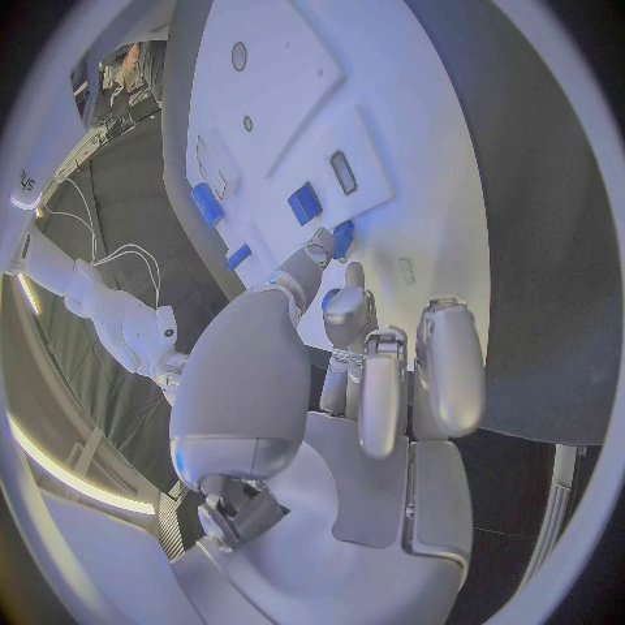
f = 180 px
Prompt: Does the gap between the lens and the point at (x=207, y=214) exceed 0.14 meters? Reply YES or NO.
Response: YES

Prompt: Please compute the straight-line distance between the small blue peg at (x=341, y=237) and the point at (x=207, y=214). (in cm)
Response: 24.0 centimeters

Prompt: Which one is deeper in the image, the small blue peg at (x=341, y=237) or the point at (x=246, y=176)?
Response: The point at (x=246, y=176)

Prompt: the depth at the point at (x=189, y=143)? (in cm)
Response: 20.0 centimeters

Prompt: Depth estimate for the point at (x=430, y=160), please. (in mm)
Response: 73 millimeters

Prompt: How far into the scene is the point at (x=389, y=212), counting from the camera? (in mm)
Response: 107 millimeters

